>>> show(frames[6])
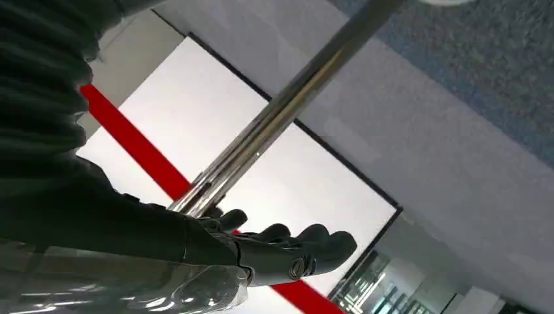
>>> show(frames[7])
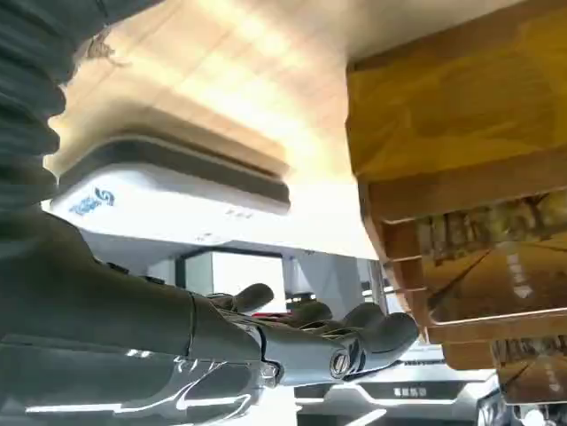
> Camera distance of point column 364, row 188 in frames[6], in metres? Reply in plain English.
The distance from the camera to point column 364, row 188 in frames[6] is 2.17 m.
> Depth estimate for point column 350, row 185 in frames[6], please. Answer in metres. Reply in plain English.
From the lens, point column 350, row 185 in frames[6] is about 2.17 m away.
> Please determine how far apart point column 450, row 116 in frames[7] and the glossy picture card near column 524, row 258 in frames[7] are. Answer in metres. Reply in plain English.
From point column 450, row 116 in frames[7] to the glossy picture card near column 524, row 258 in frames[7] it is 0.06 m.
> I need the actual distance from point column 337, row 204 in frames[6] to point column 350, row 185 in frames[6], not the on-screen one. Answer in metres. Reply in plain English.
Measured in 3D, the distance from point column 337, row 204 in frames[6] to point column 350, row 185 in frames[6] is 0.18 m.
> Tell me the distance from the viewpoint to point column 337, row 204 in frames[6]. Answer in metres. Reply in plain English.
Point column 337, row 204 in frames[6] lies at roughly 2.17 m from the camera.
